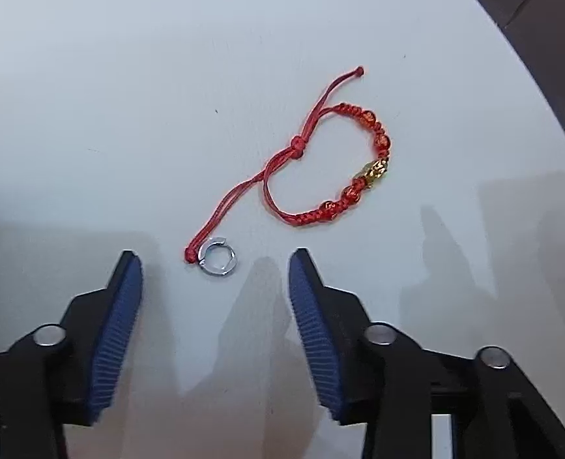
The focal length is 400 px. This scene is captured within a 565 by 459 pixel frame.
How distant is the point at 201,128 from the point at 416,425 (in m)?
0.127

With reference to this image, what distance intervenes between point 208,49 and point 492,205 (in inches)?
6.09

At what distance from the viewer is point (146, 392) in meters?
0.119

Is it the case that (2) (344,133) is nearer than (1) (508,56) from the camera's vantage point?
Yes

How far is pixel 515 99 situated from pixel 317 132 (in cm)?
14.5

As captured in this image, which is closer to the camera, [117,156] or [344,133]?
[117,156]

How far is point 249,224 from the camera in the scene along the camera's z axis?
14.5 centimetres

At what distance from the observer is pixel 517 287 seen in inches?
6.77

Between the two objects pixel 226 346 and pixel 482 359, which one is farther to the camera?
pixel 226 346

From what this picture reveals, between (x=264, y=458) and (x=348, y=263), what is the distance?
0.255 feet

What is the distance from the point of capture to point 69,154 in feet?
0.430

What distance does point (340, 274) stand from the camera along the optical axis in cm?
14.9

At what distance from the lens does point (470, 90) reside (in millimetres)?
200

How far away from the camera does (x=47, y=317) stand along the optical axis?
115 millimetres

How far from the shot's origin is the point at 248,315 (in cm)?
13.6

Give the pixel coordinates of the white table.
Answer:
[83,68]

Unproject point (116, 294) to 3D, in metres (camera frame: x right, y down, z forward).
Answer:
(-0.040, 0.017, 0.093)

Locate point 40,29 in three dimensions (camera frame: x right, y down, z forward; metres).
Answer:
(-0.107, -0.087, 0.139)
